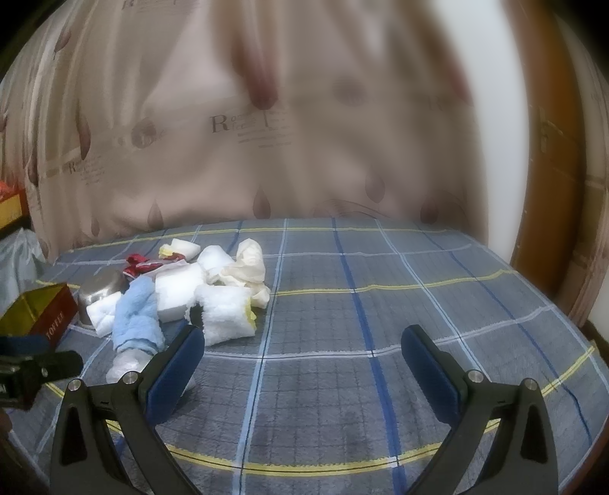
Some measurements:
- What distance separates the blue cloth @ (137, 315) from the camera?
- About 7.7 inches.
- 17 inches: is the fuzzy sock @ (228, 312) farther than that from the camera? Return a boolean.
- False
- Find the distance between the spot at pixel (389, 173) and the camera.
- About 19.6 inches.
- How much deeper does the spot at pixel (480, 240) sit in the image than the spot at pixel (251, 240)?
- About 6.4 inches.
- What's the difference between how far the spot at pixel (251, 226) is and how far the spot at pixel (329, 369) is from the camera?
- About 12.6 inches.
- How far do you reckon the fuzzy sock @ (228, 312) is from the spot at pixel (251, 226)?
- About 13.0 inches.
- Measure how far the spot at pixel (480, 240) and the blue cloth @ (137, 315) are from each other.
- About 26.1 inches.
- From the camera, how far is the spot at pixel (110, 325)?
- About 8.5 inches.
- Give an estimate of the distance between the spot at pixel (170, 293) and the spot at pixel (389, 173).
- About 19.7 inches.
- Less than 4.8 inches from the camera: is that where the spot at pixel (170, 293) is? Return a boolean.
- False
